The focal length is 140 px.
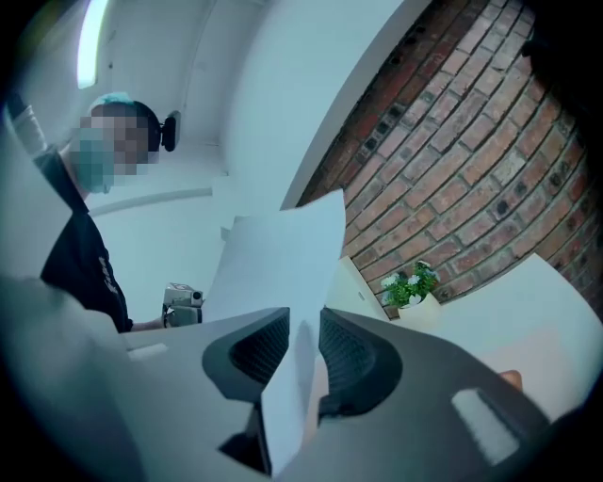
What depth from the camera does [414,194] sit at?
0.355m

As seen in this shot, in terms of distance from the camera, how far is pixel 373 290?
20.44 inches

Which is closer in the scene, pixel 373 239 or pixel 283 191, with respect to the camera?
pixel 373 239

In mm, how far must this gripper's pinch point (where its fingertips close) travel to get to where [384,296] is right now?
445

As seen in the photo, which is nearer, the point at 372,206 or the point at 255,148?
the point at 372,206

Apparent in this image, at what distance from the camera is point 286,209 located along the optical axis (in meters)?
0.700

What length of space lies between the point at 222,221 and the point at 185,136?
1.399 meters

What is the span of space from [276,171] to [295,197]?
14.7cm

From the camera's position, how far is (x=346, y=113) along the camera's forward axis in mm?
382

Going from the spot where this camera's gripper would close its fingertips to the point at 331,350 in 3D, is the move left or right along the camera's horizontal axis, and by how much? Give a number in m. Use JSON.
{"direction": "right", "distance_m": 0.026}

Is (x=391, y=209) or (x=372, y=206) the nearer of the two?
(x=391, y=209)

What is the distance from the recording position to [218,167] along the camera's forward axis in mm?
1281

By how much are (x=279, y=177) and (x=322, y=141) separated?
0.808 ft

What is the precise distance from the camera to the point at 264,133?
24.85 inches

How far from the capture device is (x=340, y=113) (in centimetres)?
37.4

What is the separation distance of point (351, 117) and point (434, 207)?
0.432m

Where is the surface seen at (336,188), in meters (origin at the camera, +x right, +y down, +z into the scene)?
(0.141, -0.204, 0.569)

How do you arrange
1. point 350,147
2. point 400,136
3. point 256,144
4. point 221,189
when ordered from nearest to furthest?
point 400,136 < point 350,147 < point 256,144 < point 221,189

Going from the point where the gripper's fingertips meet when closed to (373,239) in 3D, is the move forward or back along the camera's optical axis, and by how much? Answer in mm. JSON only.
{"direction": "forward", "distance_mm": 385}

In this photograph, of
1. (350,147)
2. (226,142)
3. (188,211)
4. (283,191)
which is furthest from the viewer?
(226,142)

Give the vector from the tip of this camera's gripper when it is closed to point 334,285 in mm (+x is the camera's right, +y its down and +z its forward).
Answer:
(143, 155, 480)

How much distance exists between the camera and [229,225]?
3.069 ft

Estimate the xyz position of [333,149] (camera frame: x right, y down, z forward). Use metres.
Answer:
(0.125, -0.370, 0.533)

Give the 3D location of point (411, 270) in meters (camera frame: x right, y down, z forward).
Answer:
(0.357, 0.110, 0.398)

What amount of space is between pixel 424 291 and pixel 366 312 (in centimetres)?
23.3

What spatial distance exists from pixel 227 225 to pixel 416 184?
3.455 ft

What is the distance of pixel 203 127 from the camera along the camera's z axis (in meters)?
1.250
